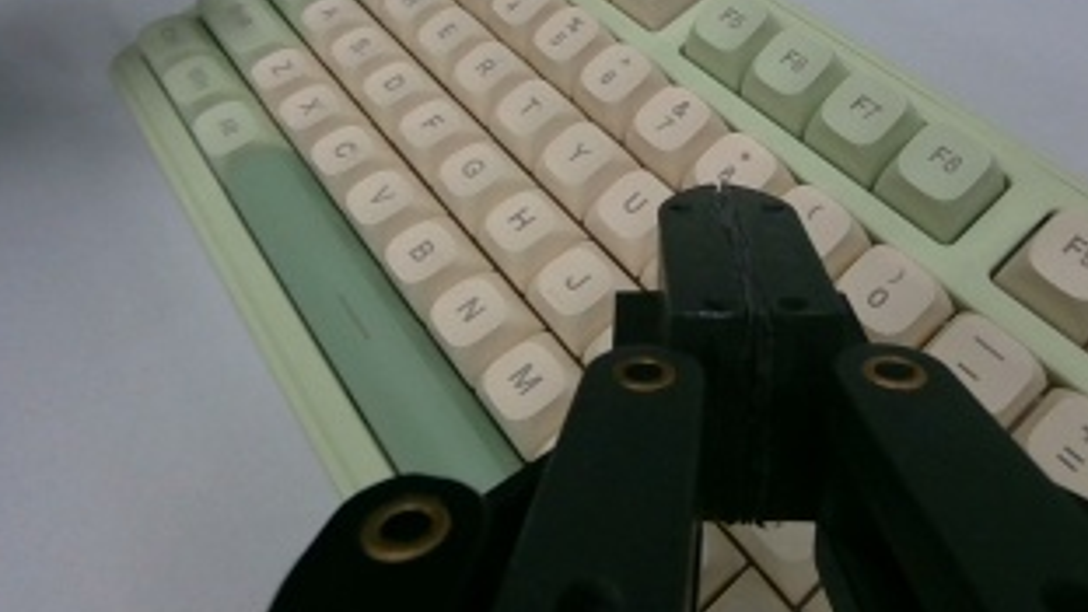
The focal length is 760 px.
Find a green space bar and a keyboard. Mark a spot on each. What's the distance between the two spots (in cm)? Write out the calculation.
Green space bar: pixel (439, 438), depth: about 13.4 cm
Keyboard: pixel (435, 103), depth: about 17.9 cm
Difference in the image plane: about 6.6 cm
Depth difference = 17.9 - 13.4 = 4.5 cm
Total distance = sqrt(difference in the image plane^2 + depth difference^2) = sqrt(6.6^2 + 4.5^2) = 8.0 cm
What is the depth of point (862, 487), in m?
0.065
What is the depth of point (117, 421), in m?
0.176
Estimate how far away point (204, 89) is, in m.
0.196
